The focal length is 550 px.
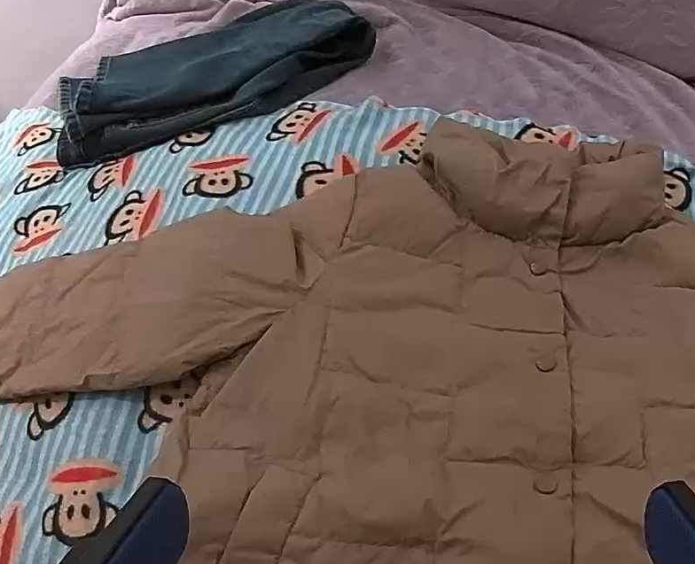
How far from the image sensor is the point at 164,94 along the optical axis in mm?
661

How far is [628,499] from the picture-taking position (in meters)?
0.304

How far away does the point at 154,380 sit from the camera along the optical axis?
413 mm

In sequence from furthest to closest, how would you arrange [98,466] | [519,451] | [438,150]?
[438,150], [98,466], [519,451]

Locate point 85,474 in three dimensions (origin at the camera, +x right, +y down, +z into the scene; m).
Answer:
(-0.220, 0.152, 0.394)

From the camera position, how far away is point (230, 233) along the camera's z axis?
1.568 feet

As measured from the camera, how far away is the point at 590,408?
0.360 meters

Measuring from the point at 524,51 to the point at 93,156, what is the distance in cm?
61.1

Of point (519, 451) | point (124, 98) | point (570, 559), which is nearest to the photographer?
point (570, 559)

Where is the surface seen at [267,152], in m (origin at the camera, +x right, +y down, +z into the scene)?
(-0.093, -0.148, 0.609)

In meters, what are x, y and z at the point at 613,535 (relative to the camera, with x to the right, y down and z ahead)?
(0.165, 0.160, 0.289)

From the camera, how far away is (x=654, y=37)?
650mm

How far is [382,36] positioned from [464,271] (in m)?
0.467

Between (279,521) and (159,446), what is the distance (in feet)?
0.428

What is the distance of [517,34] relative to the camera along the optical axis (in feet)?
2.455

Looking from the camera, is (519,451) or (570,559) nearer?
(570,559)

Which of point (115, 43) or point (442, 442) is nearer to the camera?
point (442, 442)

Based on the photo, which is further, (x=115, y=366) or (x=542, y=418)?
(x=115, y=366)

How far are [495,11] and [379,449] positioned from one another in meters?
0.710

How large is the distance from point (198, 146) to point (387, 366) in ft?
1.274

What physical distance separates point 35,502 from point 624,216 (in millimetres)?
578

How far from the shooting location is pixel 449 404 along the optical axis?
0.375m

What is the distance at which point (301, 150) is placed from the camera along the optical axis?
60.3 cm
